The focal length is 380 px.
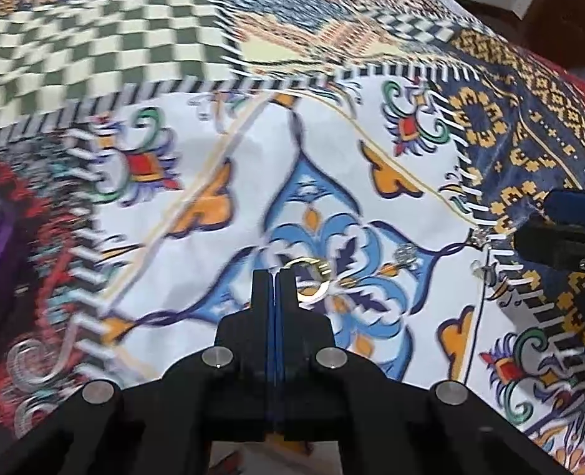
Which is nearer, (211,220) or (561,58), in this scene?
(211,220)

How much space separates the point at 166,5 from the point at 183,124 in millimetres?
100

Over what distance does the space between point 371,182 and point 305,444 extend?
120mm

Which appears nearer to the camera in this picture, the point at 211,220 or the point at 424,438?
the point at 424,438

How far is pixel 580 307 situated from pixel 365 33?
0.22m

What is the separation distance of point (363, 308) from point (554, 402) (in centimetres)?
10.7

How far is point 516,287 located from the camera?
0.18m

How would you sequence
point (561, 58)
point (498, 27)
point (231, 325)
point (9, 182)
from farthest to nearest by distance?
1. point (498, 27)
2. point (561, 58)
3. point (9, 182)
4. point (231, 325)

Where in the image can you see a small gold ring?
[313, 279]

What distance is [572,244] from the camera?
0.12 meters

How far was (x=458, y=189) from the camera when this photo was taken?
0.653 ft

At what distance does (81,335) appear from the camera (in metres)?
0.12

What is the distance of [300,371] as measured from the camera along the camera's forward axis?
0.273ft

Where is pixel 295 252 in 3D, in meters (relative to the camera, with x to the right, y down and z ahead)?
(0.001, 0.007, 0.164)

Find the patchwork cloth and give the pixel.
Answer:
(211, 157)

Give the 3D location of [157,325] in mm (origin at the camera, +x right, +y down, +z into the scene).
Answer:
(-49, 34, 134)

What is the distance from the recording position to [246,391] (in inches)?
3.05

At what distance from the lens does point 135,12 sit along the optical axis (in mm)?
182

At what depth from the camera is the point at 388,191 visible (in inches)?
7.23
